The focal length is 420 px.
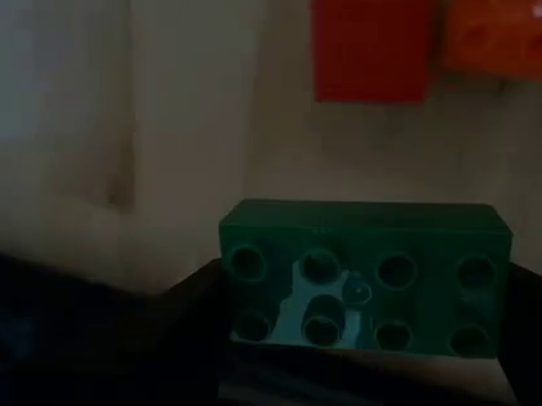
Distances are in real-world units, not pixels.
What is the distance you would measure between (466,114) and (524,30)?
36 millimetres

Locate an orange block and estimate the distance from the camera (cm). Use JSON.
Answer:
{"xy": [512, 19], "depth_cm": 9.9}

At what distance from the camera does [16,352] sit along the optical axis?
9.19 inches

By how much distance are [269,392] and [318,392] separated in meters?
0.02

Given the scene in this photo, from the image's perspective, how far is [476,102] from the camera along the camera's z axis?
0.13 metres

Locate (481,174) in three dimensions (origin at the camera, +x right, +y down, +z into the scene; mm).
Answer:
(74, -10, 138)

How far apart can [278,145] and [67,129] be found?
0.10m

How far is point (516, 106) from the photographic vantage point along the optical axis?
0.13 m

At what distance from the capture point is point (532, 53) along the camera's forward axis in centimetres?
10.2

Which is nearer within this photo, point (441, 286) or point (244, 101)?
point (441, 286)

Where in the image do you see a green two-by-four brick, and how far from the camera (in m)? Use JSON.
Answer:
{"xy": [368, 277], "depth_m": 0.085}

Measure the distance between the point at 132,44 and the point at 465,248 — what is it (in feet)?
0.47

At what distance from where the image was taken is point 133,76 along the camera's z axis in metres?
0.17

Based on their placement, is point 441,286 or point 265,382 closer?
point 441,286

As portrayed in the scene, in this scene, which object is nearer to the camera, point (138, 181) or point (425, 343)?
point (425, 343)

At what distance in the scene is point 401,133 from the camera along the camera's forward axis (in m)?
0.14

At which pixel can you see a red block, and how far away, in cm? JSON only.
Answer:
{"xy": [374, 41], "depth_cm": 10.8}

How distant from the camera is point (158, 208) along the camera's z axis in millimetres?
193

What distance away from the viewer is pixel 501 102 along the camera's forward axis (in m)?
0.13

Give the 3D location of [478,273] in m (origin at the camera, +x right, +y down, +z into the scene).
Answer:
(0.043, 0.015, 0.081)
